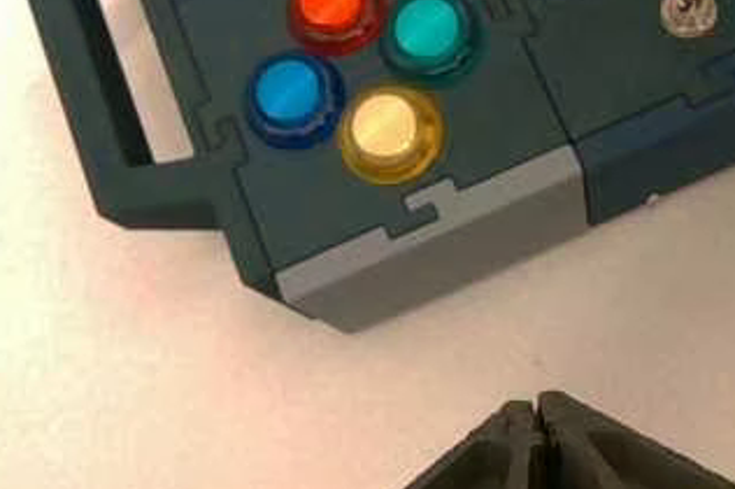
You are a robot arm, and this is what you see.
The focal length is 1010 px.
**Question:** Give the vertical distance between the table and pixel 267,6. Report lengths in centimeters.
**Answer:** about 8.5 centimeters

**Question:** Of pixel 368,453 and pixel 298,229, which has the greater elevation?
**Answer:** pixel 298,229

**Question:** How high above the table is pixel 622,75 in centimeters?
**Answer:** about 8.4 centimeters

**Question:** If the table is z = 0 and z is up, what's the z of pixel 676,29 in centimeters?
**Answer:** about 8.6 centimeters

